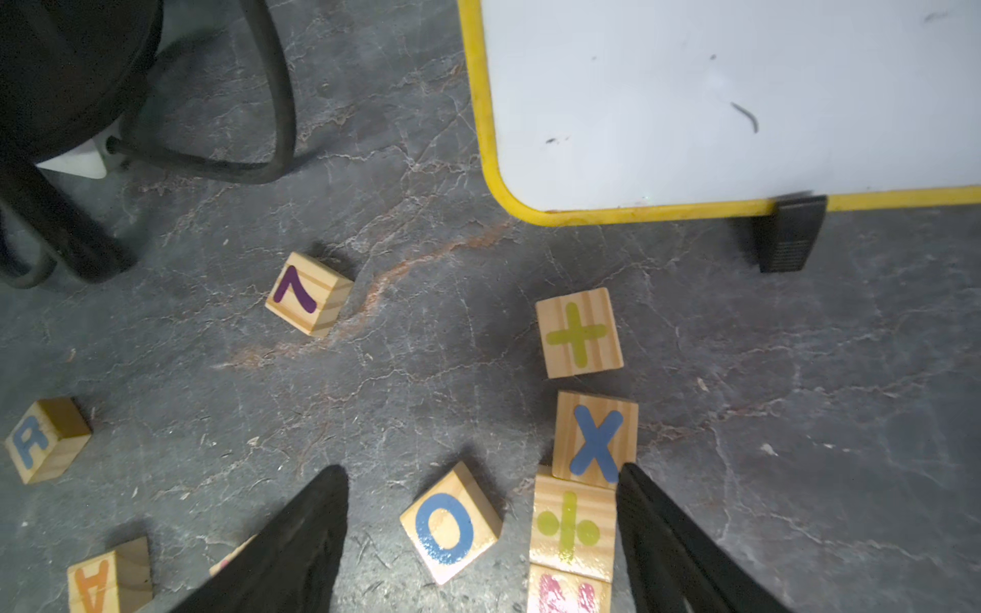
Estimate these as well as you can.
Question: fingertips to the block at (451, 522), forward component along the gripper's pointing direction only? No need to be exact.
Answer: Close to 2 centimeters.

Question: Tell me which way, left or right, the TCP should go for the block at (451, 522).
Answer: Looks like left.

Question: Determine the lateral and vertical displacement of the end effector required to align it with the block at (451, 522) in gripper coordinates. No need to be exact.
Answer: Shift 1 centimeter to the left and 5 centimeters down.

